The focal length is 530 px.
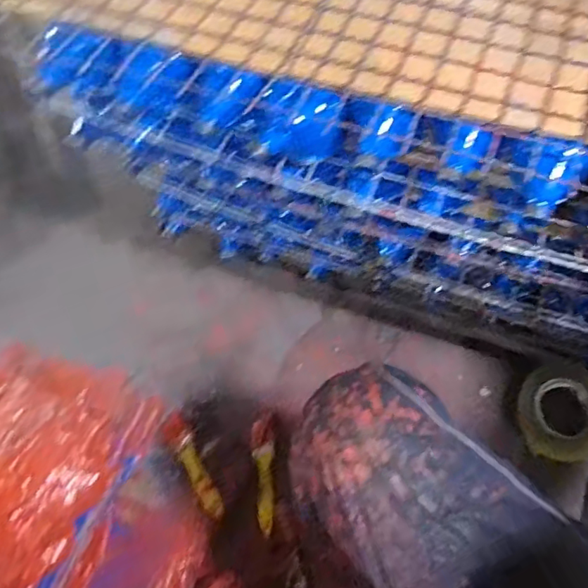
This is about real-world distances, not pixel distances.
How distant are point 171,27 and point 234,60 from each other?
84mm

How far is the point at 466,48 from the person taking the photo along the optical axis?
1.527 feet

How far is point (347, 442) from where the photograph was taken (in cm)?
47.6

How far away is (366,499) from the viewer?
47.4 cm

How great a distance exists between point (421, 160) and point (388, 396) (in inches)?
9.59

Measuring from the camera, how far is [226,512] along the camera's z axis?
35.23 inches

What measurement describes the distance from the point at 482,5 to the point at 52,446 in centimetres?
65.2

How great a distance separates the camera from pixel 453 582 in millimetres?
457

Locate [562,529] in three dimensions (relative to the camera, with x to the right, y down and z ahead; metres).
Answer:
(0.239, 0.204, 0.472)

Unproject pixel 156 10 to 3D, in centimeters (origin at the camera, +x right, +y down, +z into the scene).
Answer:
(-14.0, -29.8, 54.7)

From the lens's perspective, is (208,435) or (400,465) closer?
(400,465)

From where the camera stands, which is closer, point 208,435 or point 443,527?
point 443,527

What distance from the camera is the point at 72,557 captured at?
2.289 ft

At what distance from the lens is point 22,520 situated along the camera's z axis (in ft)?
2.101

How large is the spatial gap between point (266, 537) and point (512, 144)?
2.267ft

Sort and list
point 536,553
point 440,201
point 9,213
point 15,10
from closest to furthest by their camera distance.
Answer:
1. point 536,553
2. point 440,201
3. point 15,10
4. point 9,213

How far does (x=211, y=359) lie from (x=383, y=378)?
2.045 feet

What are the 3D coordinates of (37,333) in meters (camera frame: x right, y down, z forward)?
(-0.575, 0.070, 1.419)

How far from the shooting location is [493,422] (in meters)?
0.894

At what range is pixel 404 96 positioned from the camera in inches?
18.16

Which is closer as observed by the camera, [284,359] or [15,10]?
[15,10]

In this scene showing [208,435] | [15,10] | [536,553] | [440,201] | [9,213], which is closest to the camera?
[536,553]

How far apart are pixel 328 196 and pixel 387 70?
5.68 inches
